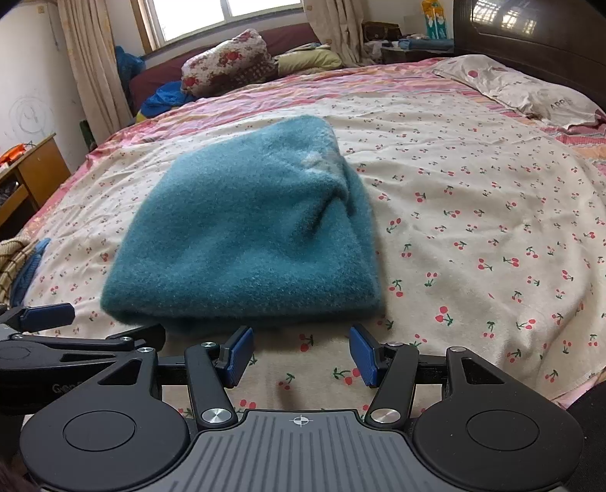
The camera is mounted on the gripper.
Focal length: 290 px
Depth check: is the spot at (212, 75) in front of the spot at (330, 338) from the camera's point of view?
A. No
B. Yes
A
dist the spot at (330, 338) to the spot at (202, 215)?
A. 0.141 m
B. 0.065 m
A
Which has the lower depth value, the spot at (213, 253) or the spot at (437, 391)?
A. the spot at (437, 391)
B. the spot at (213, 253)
A
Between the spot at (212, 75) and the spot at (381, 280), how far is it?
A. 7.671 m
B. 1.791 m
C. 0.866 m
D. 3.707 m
B
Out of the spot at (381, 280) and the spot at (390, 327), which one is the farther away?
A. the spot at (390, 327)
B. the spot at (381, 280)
B
